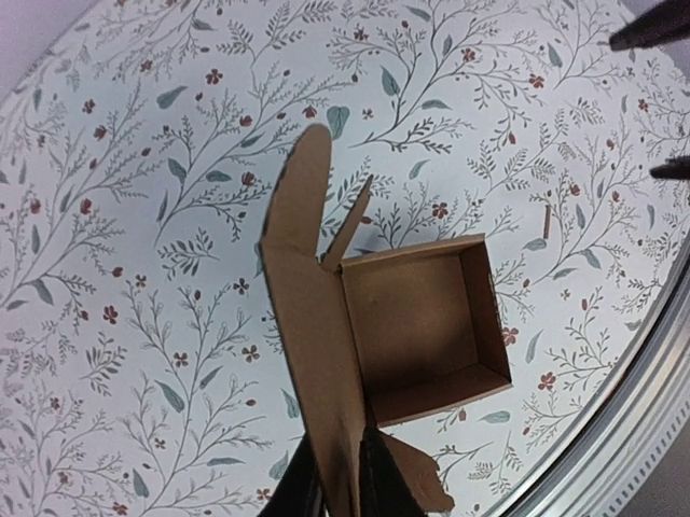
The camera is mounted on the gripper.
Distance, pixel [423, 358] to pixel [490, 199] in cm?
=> ~14.5cm.
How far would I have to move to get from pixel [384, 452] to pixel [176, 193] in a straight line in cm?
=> ~28.0cm.
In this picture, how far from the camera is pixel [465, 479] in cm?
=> ~27.6cm.
